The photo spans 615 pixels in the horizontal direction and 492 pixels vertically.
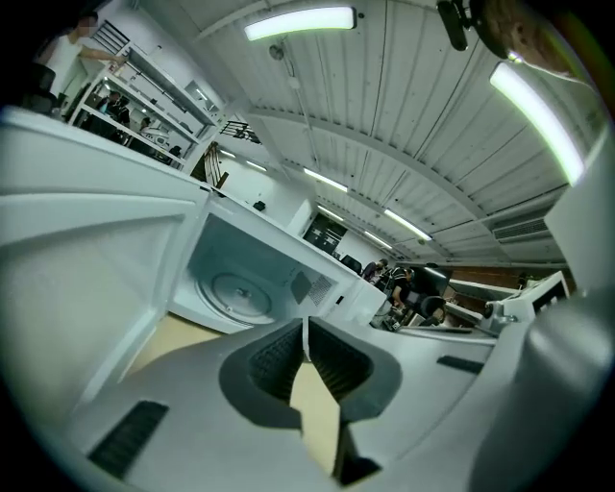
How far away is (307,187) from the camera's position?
175.20 inches

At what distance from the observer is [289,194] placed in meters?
4.549

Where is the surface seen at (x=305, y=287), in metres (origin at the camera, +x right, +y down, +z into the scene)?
(-0.003, 0.120, 0.406)

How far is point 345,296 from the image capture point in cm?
32.1

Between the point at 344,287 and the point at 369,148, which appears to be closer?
the point at 344,287

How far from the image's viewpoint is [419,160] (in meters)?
1.651

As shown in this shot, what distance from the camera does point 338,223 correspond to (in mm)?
4754

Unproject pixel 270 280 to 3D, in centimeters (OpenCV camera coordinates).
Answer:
(-13.4, 12.9, 52.9)

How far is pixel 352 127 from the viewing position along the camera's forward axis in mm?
1867

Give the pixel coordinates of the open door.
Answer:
(86, 279)

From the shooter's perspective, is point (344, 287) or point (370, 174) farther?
point (370, 174)

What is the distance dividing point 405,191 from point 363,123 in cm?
160.1

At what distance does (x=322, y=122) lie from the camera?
79.30 inches

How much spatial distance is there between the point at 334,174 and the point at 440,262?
13.098ft

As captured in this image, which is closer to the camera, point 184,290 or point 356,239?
point 184,290

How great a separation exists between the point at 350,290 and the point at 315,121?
2.837 metres

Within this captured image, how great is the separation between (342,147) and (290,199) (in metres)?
2.448

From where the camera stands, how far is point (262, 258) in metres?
0.499
